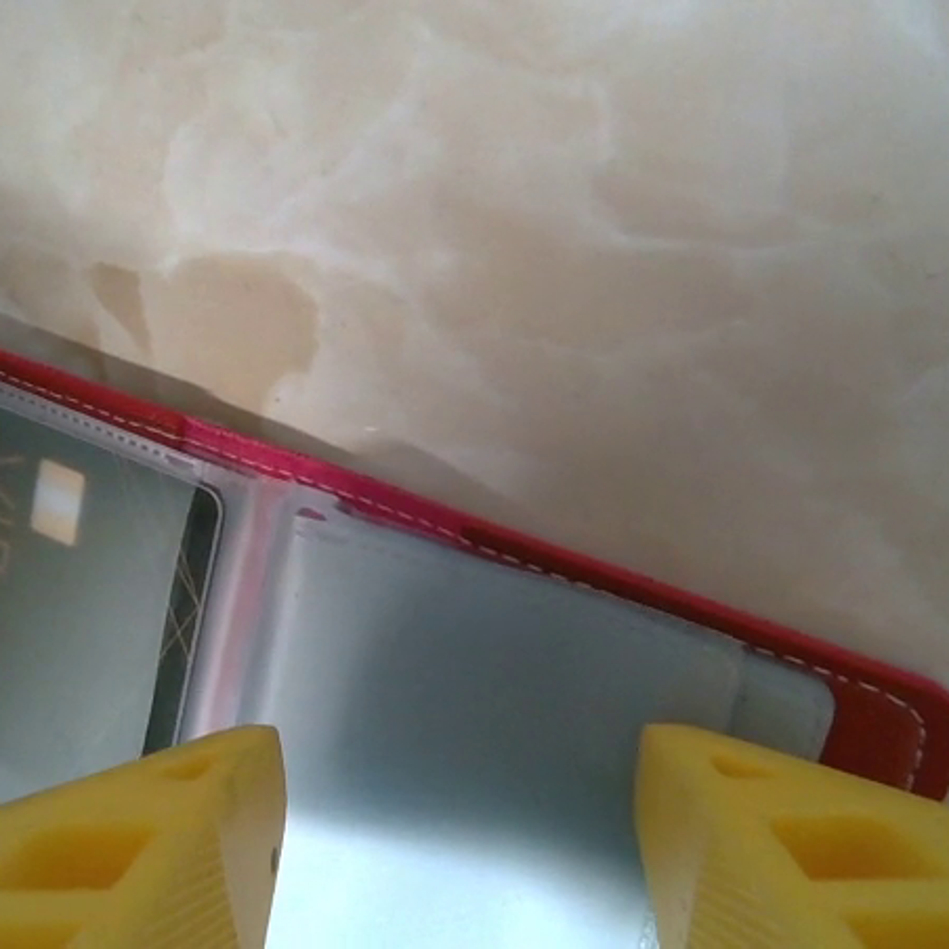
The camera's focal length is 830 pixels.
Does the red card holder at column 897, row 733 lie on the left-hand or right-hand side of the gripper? Hmm, right.
